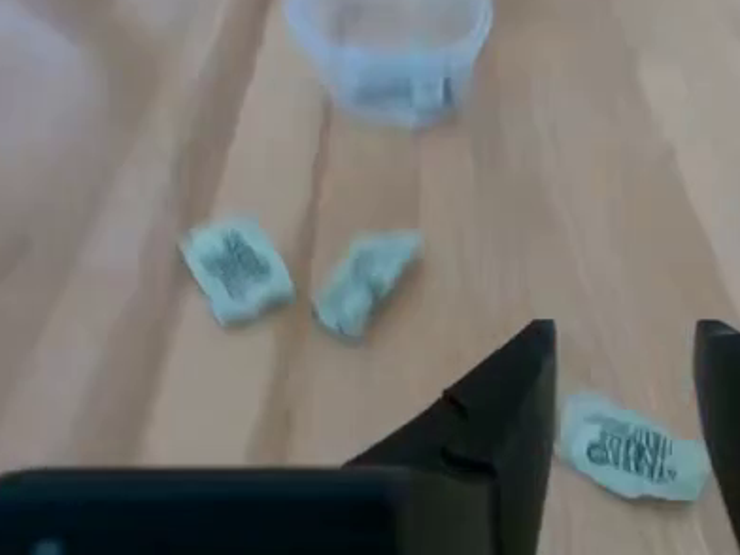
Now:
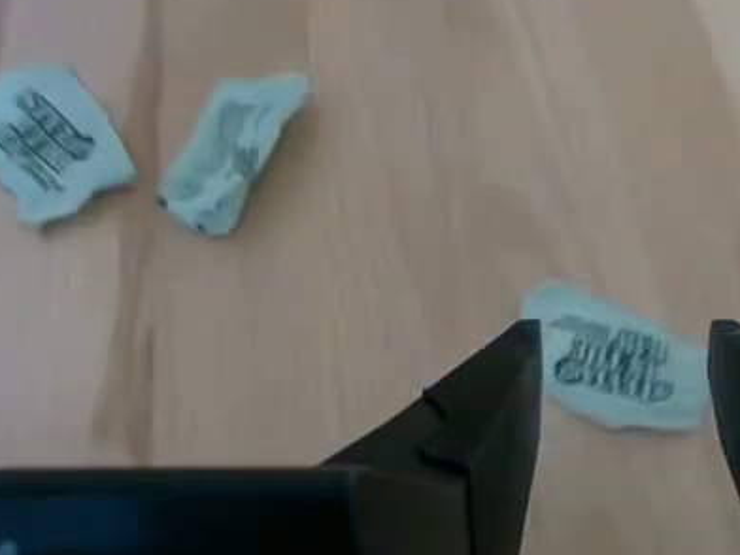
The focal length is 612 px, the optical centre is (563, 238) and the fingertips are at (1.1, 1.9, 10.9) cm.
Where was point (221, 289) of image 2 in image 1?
[347, 379]
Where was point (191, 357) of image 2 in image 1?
[320, 426]
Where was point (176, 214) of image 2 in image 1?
[323, 321]
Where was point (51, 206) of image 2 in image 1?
[235, 310]
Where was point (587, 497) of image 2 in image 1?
out of view
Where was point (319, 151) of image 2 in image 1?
[424, 288]
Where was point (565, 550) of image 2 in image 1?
out of view
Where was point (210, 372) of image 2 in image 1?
[333, 438]
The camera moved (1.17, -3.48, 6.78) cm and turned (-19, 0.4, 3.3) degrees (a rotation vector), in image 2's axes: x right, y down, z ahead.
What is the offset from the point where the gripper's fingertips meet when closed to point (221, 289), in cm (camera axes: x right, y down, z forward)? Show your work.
Match in image 1: (347, 379)
Lens distortion: small
Without the rotation = (347, 379) rotated by (19, -0.4, -3.3) degrees = (350, 186)
Disparity in x = 350 - 221 = 129 px
Pixels from centre = 350 - 563 = -213 px
Depth = (focal length * move right - pixels from centre * move ahead) / disparity = (612 * 1.17 - (-213) * 6.78) / 129 = (716.04 - (-1444.14)) / 129 = 2160.18 / 129 = 16.7 cm
Right of the camera = (x - centre x) * depth / focal length = (221 - 563) * 16.7 / 612 = -9.3 cm
Down from the camera = (y - centre y) * depth / focal length = (289 - 238) * 16.7 / 612 = 1.4 cm
Offset = (right, down, depth) - fingertips = (-9.3, 1.4, 16.7) - (1.1, 1.9, 10.9) = (-10.4, -0.5, 5.8) cm
Between the fingers? no
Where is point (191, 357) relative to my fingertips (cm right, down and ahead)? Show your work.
Match in image 1: (320, 426)
Lens distortion: small
Without the rotation = (320, 426) rotated by (19, -0.4, -3.3) degrees = (332, 231)
Disparity in x = 332 - 191 = 141 px
Pixels from centre = 332 - 563 = -231 px
Depth = (focal length * move right - pixels from centre * move ahead) / disparity = (612 * 1.17 - (-231) * 6.78) / 141 = (716.04 - (-1566.18)) / 141 = 2282.22 / 141 = 16.2 cm
Right of the camera = (x - centre x) * depth / focal length = (191 - 563) * 16.2 / 612 = -9.8 cm
Down from the camera = (y - centre y) * depth / focal length = (357 - 238) * 16.2 / 612 = 3.1 cm
Offset = (right, down, depth) - fingertips = (-9.8, 3.1, 16.2) - (1.1, 1.9, 10.9) = (-10.9, 1.2, 5.3) cm
Between the fingers? no
